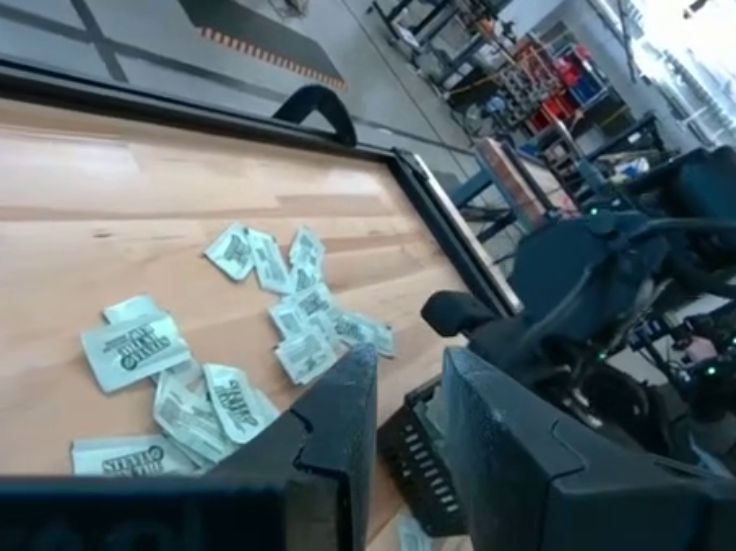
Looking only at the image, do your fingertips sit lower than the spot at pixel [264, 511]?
No.
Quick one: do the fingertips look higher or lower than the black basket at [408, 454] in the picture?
Higher.
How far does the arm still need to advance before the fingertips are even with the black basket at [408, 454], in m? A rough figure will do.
0.23 meters.
